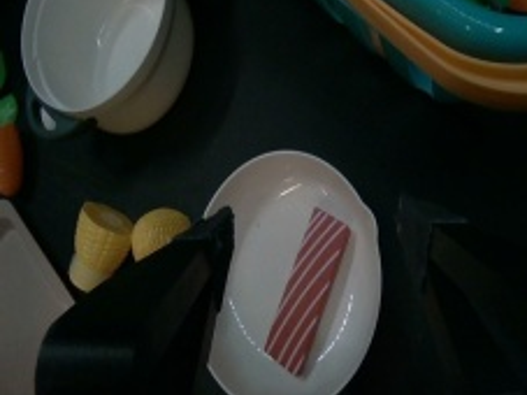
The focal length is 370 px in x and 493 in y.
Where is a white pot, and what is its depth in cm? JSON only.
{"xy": [107, 36], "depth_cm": 31.3}
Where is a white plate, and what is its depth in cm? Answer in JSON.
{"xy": [272, 196], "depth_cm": 24.9}
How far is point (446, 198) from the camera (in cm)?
23.1
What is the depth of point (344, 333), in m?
0.225
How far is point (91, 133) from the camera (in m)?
0.308
